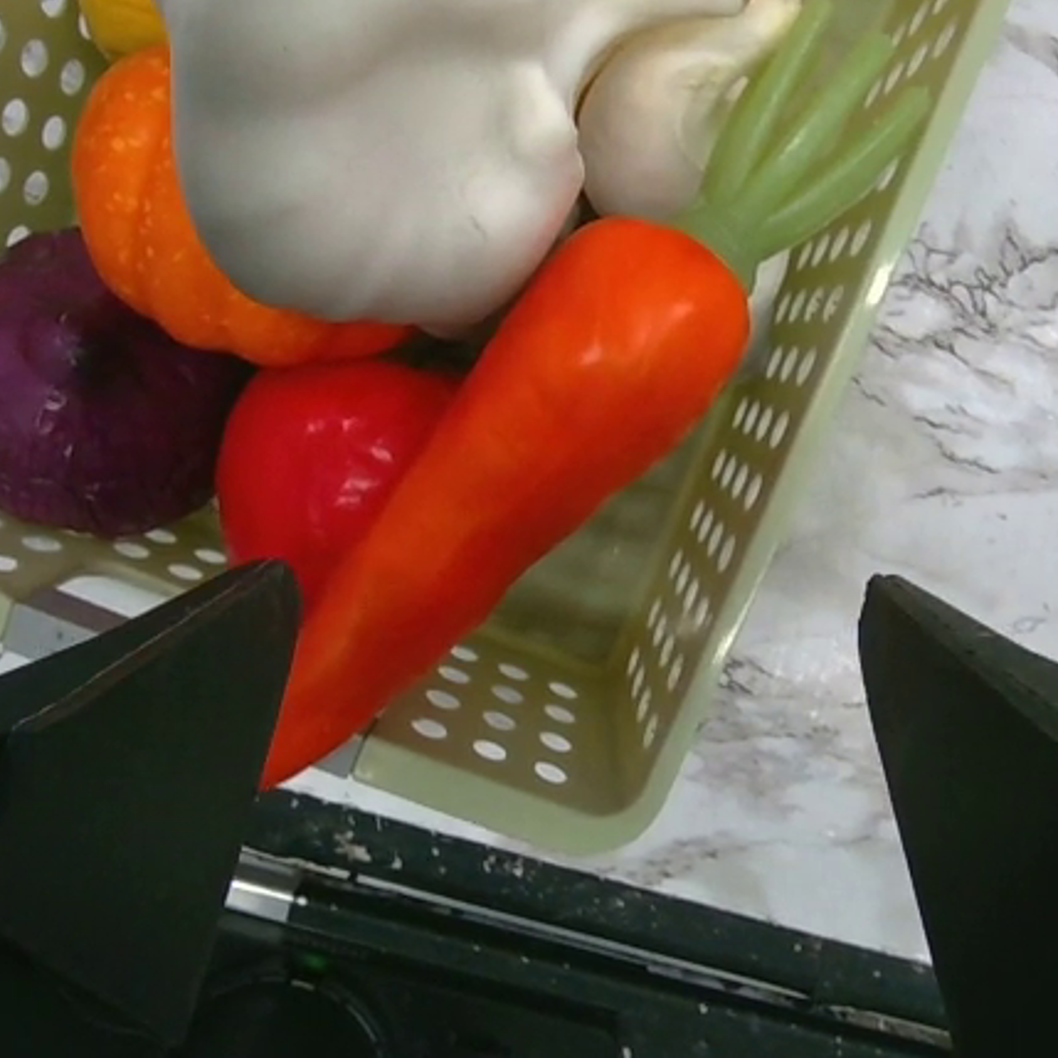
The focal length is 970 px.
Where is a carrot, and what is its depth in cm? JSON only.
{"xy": [622, 341], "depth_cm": 17.2}
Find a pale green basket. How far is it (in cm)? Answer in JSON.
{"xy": [551, 736], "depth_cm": 23.8}
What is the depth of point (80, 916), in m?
0.090
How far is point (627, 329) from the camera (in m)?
0.172
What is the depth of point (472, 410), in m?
0.181
